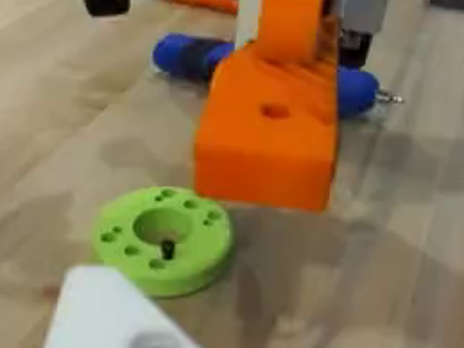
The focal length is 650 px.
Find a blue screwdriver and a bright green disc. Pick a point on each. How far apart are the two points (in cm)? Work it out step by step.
Blue screwdriver: pixel (185, 54), depth ≈ 59.0 cm
Bright green disc: pixel (158, 216), depth ≈ 42.2 cm
Gap in the image plane ≈ 13.8 cm
Depth gap = 59.0 - 42.2 = 16.8 cm
Total distance = √(gap in the image plane² + depth gap²) = √(13.8² + 16.8²) = 21.7 cm
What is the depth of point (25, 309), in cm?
37.2
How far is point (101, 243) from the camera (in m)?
0.392
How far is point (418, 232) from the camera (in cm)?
45.1
